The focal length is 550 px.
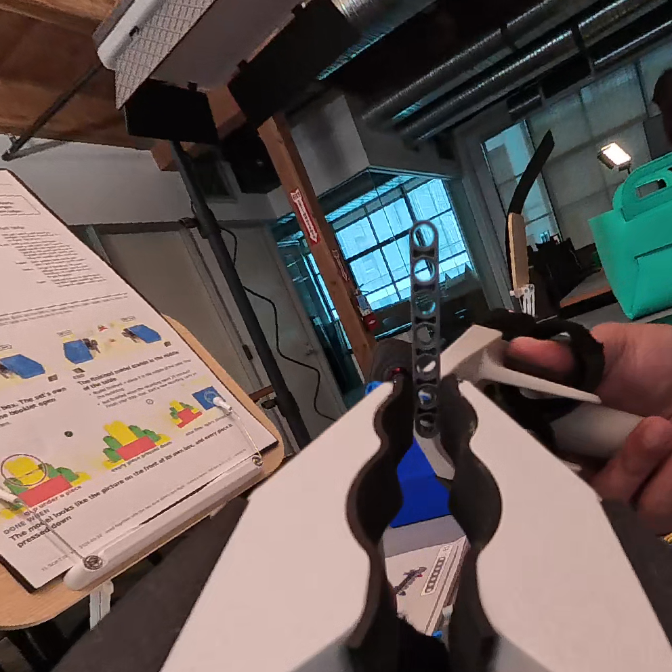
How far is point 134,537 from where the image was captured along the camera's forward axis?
1.472 feet

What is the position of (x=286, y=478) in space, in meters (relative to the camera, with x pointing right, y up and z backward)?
(-0.009, -0.028, -0.101)

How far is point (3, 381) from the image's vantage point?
519 millimetres

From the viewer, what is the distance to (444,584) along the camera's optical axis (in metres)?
0.409

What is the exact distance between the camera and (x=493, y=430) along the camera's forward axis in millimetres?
109

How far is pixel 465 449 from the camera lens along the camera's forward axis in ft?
0.341

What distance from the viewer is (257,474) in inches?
22.76

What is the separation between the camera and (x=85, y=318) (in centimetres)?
62.0

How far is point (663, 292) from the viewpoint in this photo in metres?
1.215

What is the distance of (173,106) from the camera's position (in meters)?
0.947
